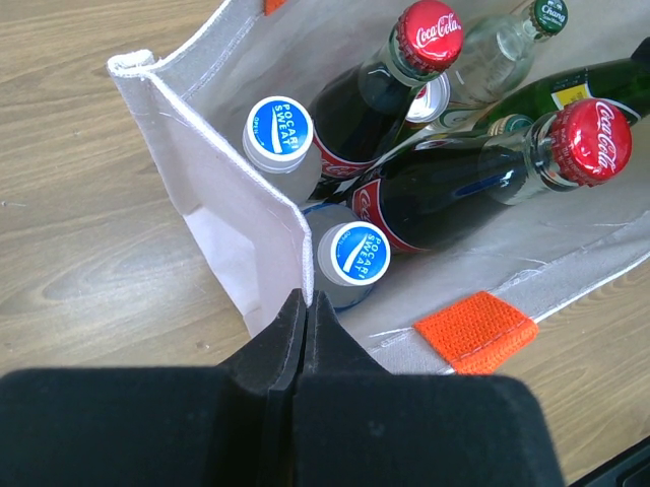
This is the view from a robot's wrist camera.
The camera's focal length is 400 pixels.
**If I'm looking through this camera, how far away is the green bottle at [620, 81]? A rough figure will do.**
0.22 meters

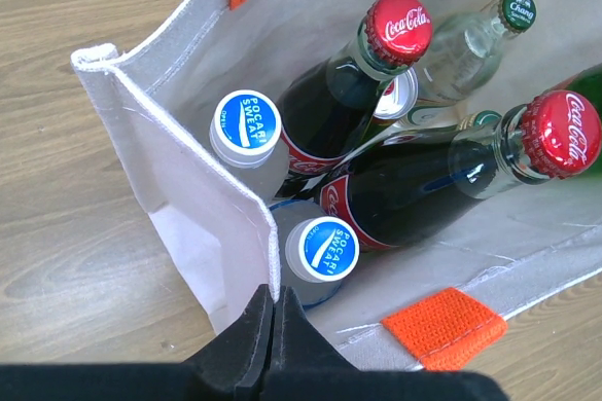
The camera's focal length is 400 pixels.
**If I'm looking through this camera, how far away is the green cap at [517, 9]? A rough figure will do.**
0.27 meters

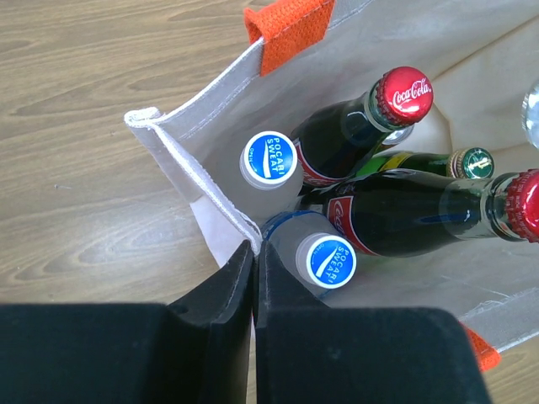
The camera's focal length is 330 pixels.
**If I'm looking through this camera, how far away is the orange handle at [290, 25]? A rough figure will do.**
0.13 meters

